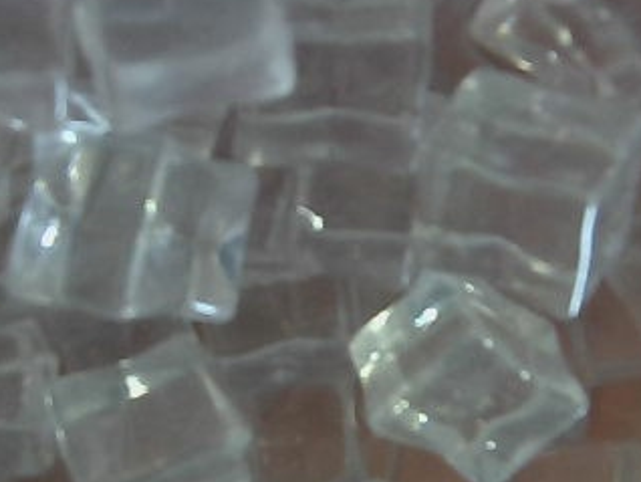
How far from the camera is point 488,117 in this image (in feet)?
0.428

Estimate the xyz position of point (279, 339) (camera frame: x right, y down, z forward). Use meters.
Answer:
(-0.007, 0.016, 0.150)

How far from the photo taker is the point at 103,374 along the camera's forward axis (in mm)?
138

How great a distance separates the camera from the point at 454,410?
5.57 inches

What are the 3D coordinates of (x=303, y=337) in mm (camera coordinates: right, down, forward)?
(-3, 16, 151)

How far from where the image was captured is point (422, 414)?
0.468 feet

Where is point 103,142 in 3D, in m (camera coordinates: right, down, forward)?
(-0.028, -0.013, 0.118)

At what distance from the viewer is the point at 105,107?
0.114 metres

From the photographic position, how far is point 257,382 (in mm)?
152

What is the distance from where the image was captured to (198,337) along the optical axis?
14.7 cm

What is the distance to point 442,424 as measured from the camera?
0.467ft

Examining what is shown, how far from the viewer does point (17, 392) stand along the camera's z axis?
13.6 cm
